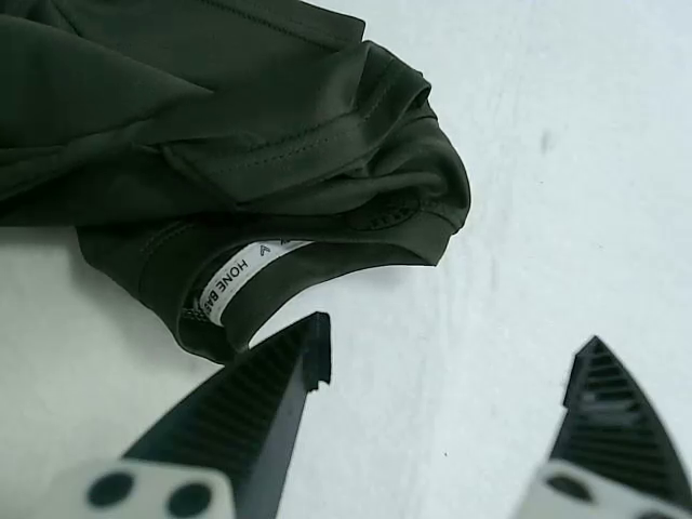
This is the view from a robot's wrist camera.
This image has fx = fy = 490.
the spot at (10, 136) depth (from camera)	0.18 m
the spot at (597, 448)–the spot at (237, 441) distance	0.06 m
direct distance the spot at (118, 39)–the spot at (10, 136)	0.06 m
range to the spot at (649, 269)	0.25 m
